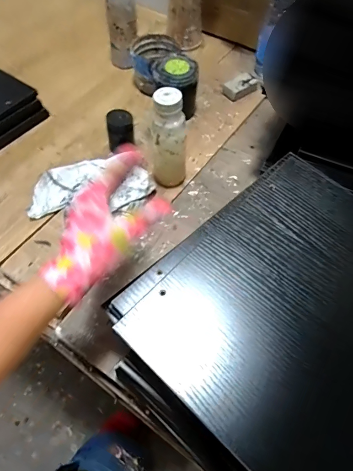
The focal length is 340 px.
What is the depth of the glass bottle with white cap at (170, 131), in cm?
55.1
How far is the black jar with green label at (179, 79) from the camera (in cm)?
67.2
